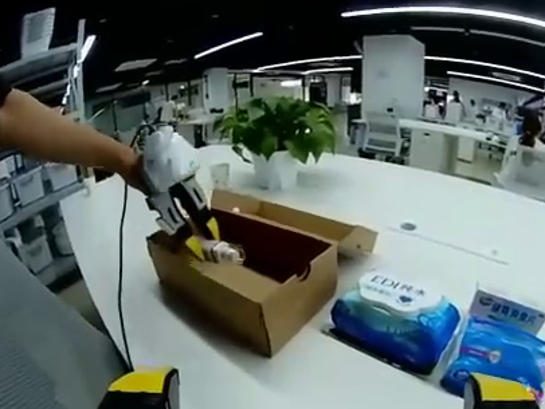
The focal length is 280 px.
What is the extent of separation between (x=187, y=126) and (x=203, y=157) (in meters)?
4.345

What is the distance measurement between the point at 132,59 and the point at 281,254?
6.529m

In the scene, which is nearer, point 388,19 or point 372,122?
point 372,122

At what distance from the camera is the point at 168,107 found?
5568mm

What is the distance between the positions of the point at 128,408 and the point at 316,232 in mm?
531

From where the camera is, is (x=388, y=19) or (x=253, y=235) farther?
(x=388, y=19)

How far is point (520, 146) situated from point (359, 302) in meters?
1.919

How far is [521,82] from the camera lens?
3.990 metres

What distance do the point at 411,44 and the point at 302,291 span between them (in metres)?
5.937

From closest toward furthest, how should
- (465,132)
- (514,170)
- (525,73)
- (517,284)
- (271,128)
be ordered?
1. (517,284)
2. (271,128)
3. (514,170)
4. (465,132)
5. (525,73)

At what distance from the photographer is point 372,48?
487.5 cm

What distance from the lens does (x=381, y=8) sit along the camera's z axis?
335.4cm

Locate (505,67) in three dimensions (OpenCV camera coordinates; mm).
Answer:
(4646, -3208, 3993)

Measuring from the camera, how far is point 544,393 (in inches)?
6.17

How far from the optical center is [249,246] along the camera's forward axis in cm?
50.9

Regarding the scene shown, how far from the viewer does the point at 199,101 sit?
6.305 meters

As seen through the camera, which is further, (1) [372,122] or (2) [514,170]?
(1) [372,122]

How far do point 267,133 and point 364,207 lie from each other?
334 millimetres

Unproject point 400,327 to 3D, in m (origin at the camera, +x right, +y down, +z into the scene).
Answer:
(0.139, 0.136, 0.268)

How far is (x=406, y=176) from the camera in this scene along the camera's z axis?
3.231 ft

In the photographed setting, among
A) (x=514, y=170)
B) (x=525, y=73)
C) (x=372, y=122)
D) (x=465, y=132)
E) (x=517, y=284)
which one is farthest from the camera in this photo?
(x=525, y=73)

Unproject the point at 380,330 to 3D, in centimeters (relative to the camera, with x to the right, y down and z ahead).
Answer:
(12.2, 14.5, 28.6)

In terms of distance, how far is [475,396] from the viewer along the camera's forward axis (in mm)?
62
